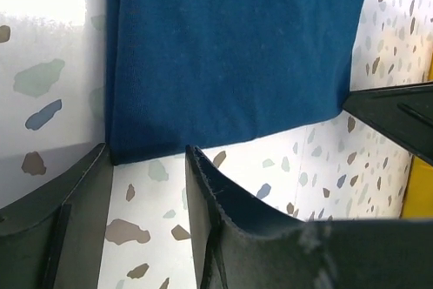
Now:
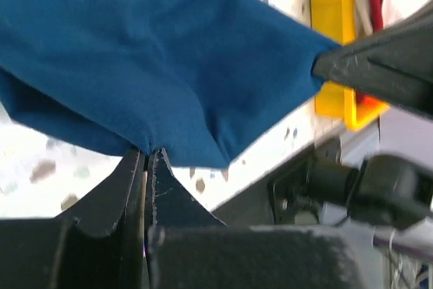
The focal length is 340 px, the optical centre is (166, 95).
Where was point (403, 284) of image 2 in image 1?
out of view
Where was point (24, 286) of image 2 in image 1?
on the gripper
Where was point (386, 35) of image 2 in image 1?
moved
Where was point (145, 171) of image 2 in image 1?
on the gripper
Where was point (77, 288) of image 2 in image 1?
on the gripper
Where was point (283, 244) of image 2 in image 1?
on the gripper
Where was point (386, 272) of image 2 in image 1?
out of view
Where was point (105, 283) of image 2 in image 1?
on the gripper
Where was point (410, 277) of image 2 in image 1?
out of view
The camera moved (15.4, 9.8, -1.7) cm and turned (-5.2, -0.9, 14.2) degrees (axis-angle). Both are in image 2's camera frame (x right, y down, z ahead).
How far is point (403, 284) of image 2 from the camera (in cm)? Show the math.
Same point in image 1: out of view, so can't triangulate
Depth by eye ~ 85.0 cm
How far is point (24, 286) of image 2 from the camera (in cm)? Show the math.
Same point in image 1: it moves with the camera, so can't triangulate
Depth by eye ~ 3.0 cm
